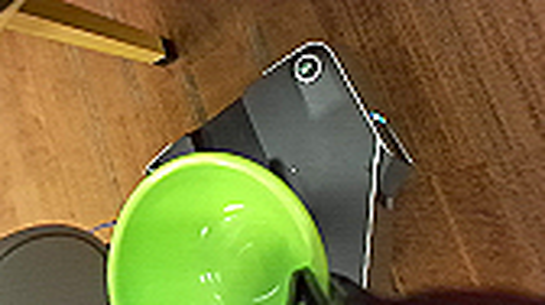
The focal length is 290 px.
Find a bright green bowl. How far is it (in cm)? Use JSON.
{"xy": [215, 235], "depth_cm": 17.9}
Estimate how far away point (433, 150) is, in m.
0.754
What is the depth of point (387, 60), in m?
0.779
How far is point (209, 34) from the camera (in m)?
1.039
